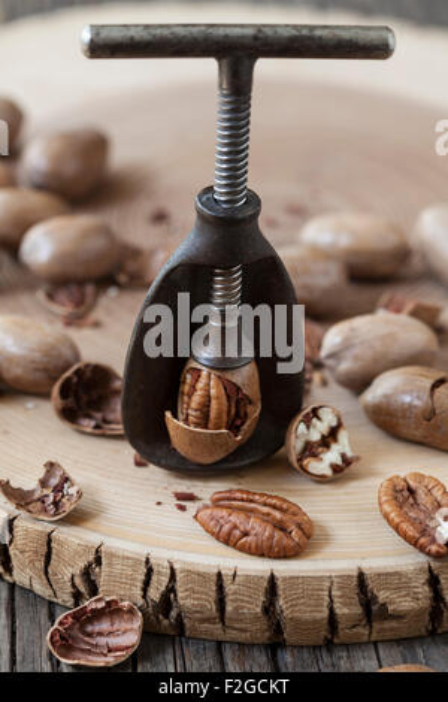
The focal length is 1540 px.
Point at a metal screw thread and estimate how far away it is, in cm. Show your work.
Pixel: (230, 182)
Opposite edges: (224, 311), (233, 96)
Size in the image = sqrt((233 - 224)^2 + (311 - 96)^2) = 215 px
Actual size ≈ 6.3 cm
Depth = focal length * actual size / size in the image = 1540 * 6.3 / 215 = 45.1 cm
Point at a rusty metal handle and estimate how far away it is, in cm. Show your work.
Pixel: (238, 42)
Opposite edges: (82, 39), (393, 42)
Size in the image = sqrt((393 - 82)^2 + (42 - 39)^2) = 311 px
Actual size ≈ 8.9 cm
Depth = focal length * actual size / size in the image = 1540 * 8.9 / 311 = 44.1 cm
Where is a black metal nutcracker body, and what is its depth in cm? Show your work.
Pixel: (221, 226)
Opposite edges: (194, 468), (248, 24)
Size in the image = sqrt((248 - 194)^2 + (468 - 24)^2) = 447 px
Actual size ≈ 13.4 cm
Depth = focal length * actual size / size in the image = 1540 * 13.4 / 447 = 46.2 cm
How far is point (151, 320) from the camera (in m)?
0.478
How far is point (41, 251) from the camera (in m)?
0.583
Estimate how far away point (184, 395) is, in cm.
49.2
